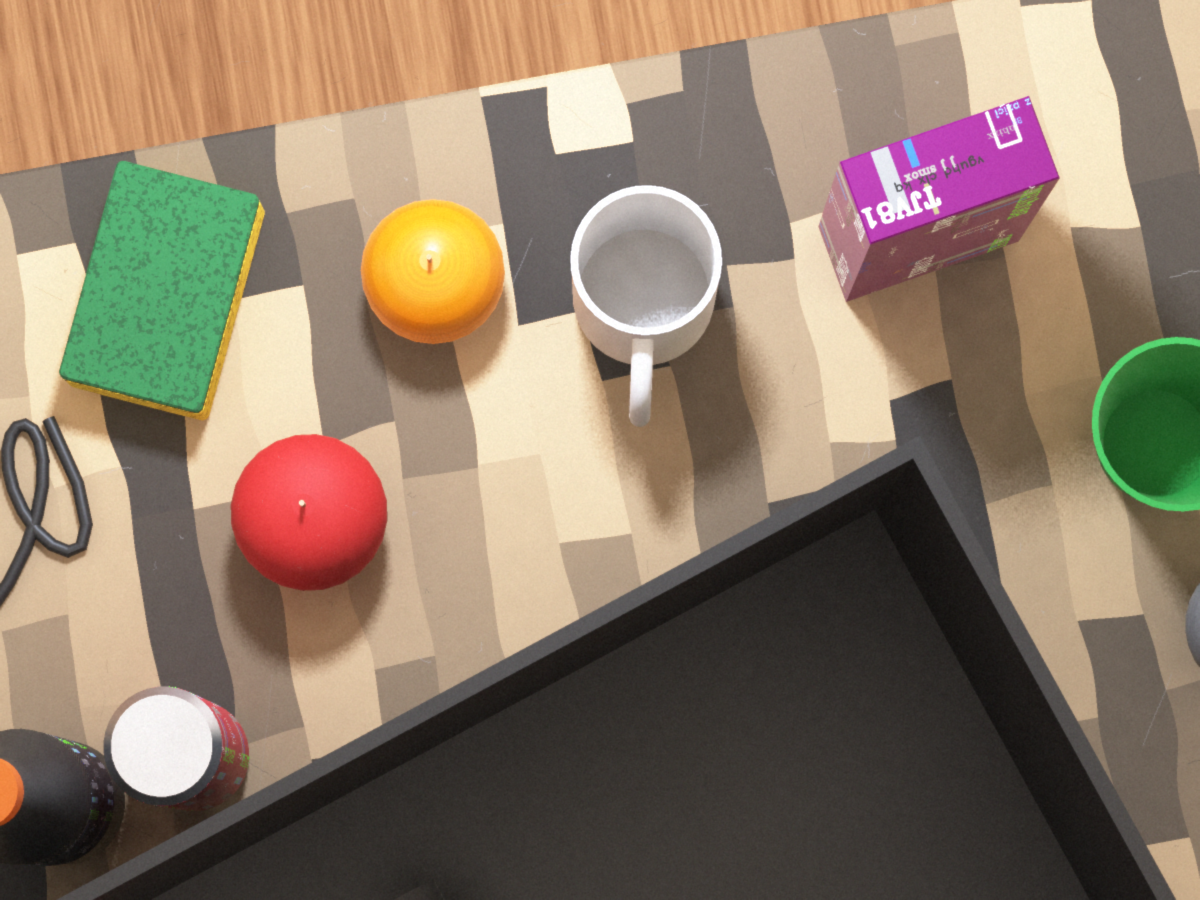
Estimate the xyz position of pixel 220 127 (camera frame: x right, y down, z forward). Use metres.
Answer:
(-0.250, -0.213, 2.405)

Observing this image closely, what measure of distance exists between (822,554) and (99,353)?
1.181ft

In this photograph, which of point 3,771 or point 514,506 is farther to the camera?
point 514,506

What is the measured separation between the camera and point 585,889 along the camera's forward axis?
5.718 feet

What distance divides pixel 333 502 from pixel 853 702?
0.27m

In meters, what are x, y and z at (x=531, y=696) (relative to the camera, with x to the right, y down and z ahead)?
(-0.033, 0.118, 1.754)

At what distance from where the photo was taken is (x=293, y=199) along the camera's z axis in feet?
5.86

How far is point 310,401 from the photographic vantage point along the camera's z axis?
1.77m

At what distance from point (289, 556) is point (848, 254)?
0.973ft

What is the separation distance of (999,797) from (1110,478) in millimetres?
162

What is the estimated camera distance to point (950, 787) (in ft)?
5.74

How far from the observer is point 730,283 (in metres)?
1.78

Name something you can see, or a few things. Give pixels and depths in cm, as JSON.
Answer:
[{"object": "box", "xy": [936, 198], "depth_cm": 161.9}]

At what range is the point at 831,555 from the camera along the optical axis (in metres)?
1.76

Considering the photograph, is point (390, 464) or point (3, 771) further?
point (390, 464)

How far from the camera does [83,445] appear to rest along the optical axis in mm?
1771

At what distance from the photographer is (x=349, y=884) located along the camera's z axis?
5.719 ft

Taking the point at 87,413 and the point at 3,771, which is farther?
the point at 87,413
